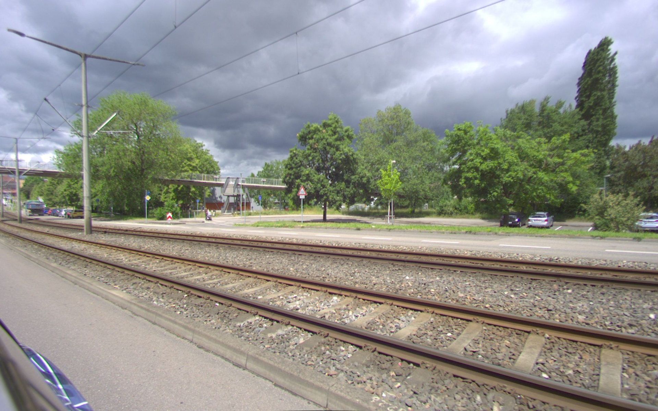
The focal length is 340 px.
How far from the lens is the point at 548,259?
788 cm

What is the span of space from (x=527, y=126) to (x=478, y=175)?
2184cm

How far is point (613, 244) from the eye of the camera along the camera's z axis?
11874mm

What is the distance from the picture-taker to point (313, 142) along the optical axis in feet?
116

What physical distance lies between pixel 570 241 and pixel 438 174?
3439 centimetres

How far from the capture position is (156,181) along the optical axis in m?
52.9

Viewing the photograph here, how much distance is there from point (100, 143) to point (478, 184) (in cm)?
4683

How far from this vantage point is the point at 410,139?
46.6m

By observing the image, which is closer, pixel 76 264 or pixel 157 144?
pixel 76 264

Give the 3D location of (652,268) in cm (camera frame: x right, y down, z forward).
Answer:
(610, 115, 635)

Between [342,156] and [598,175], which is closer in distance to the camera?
[342,156]

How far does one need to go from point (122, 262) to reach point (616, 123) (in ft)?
179

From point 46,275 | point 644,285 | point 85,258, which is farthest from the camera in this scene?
point 85,258

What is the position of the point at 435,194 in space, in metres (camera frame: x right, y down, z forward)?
(14.88, -1.24, 45.63)

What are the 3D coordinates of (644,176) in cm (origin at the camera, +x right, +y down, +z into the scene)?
(3310, -280, 3534)

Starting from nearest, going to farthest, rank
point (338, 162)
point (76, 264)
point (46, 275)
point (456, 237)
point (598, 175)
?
point (46, 275)
point (76, 264)
point (456, 237)
point (338, 162)
point (598, 175)

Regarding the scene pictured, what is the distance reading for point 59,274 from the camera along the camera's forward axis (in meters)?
7.87

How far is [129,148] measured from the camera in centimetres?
4461

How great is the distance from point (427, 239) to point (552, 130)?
90.8ft

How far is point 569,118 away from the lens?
117 feet

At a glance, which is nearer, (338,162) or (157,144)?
(338,162)

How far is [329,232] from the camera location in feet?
67.3

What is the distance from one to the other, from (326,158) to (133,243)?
29155mm
